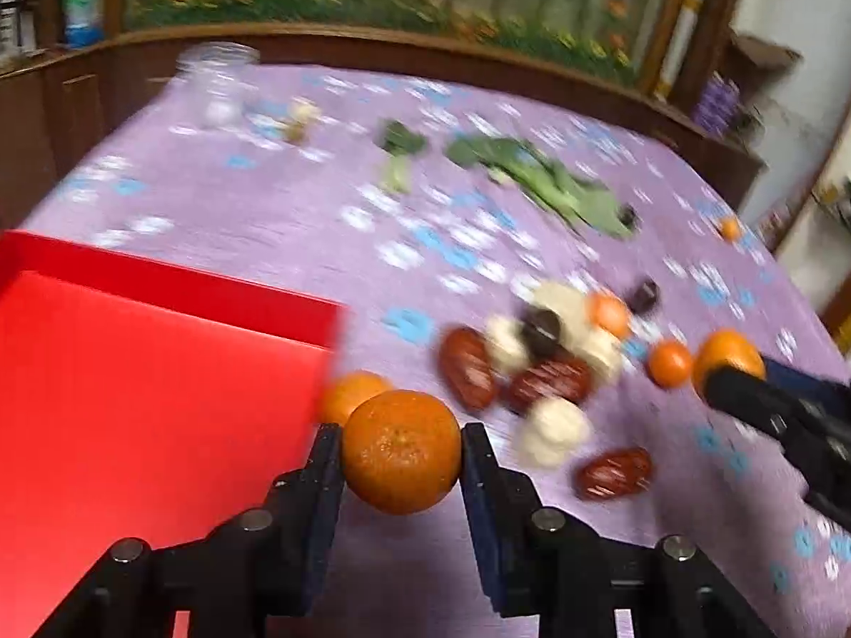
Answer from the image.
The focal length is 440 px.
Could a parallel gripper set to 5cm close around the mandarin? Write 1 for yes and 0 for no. 1
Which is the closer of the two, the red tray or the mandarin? the mandarin
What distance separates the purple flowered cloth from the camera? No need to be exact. 29cm
